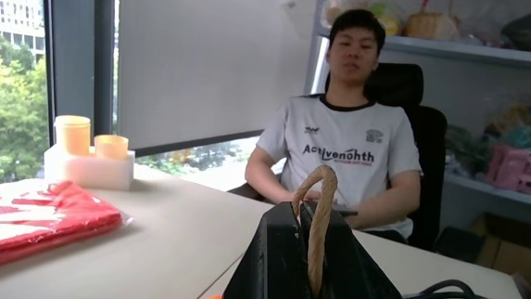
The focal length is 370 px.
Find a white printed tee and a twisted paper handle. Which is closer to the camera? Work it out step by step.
White printed tee: at (365, 143), depth ≈ 105.1 cm
Twisted paper handle: at (324, 172), depth ≈ 7.5 cm
Comparison: 7.5 < 105.1
Answer: twisted paper handle
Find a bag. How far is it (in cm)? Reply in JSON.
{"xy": [424, 25], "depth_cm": 133.0}
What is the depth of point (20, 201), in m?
0.512
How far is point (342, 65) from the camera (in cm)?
109.9
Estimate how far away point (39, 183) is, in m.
0.587
